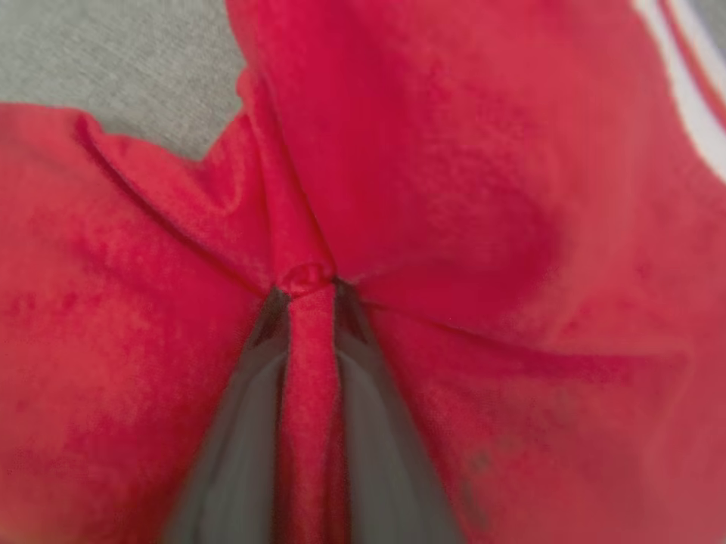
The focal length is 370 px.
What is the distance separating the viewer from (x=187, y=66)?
11.4cm

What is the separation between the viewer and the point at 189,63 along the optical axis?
0.114 m

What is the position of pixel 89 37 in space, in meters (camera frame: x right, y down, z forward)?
(-0.092, -0.079, 0.111)

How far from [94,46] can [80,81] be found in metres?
0.013

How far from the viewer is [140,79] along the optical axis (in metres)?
0.112

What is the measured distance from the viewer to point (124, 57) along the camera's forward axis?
11.2cm

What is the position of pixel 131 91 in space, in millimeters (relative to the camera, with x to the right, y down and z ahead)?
(-76, -59, 112)

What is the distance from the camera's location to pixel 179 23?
0.114 m

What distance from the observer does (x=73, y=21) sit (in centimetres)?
11.1

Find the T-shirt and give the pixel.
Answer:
(35, 302)

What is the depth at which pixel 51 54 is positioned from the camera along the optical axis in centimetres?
11.0

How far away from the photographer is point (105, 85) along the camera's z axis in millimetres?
111
